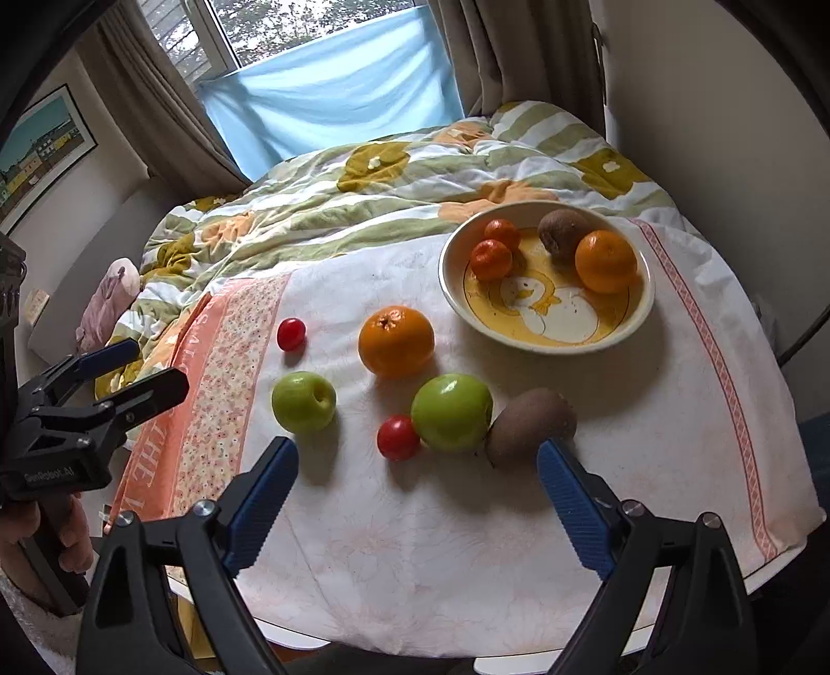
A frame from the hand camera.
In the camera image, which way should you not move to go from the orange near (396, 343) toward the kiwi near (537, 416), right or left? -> Left
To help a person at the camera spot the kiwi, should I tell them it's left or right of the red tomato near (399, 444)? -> Right
